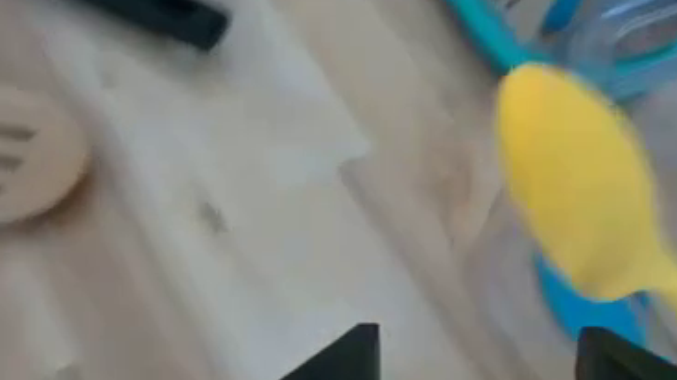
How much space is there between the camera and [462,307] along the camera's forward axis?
22.2cm

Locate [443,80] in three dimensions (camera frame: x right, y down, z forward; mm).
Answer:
(50, -51, 283)

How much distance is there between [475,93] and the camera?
281 mm

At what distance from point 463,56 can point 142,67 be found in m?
0.144

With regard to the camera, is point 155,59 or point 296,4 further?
point 296,4

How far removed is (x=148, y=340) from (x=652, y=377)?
0.170 m

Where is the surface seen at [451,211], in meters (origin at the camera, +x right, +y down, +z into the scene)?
(0.047, 0.009, 0.245)

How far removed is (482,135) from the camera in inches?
10.54

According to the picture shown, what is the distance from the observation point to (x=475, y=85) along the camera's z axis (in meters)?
0.284

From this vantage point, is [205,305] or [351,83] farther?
[351,83]

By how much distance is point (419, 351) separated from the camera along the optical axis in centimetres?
21.1

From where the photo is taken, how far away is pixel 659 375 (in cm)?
7.3

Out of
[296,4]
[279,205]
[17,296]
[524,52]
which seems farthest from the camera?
[296,4]

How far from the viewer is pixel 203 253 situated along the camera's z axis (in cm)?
22.3

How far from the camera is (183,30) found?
25.4 cm

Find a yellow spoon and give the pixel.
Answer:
[591,190]

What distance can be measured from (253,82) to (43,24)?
8.6 cm

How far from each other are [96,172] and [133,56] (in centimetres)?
5.8
